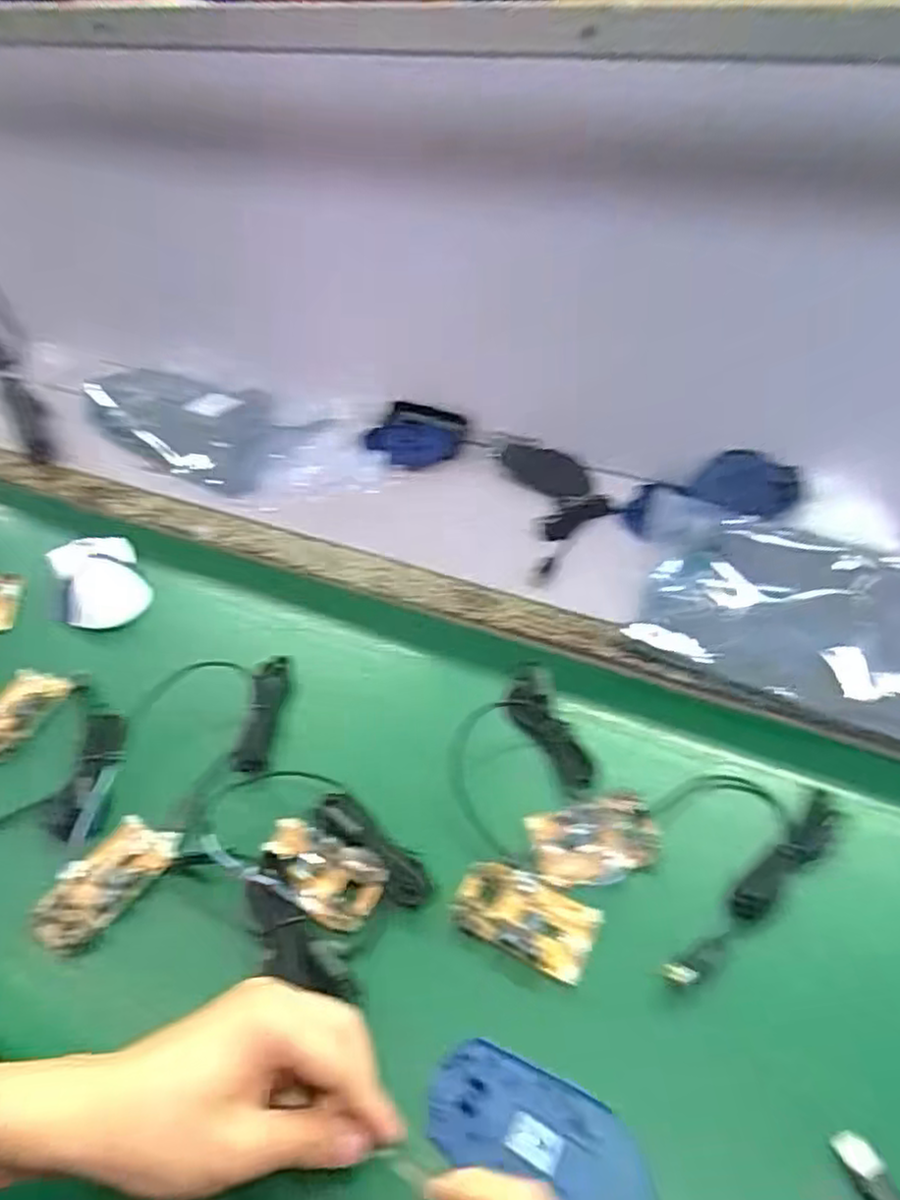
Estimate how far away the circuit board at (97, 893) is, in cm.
43.1
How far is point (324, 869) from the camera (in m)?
0.418
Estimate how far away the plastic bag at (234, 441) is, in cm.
80.7
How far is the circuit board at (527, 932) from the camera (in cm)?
41.0
